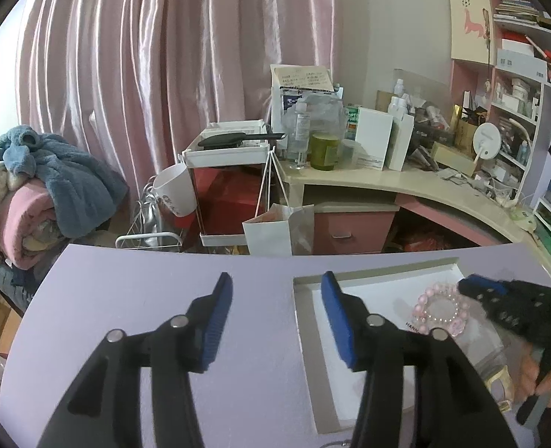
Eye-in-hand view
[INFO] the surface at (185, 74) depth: 67.5 cm.
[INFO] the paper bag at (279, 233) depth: 55.6 cm.
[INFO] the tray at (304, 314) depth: 25.4 cm.
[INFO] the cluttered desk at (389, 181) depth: 61.3 cm.
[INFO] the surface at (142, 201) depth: 66.7 cm.
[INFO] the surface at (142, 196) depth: 70.0 cm.
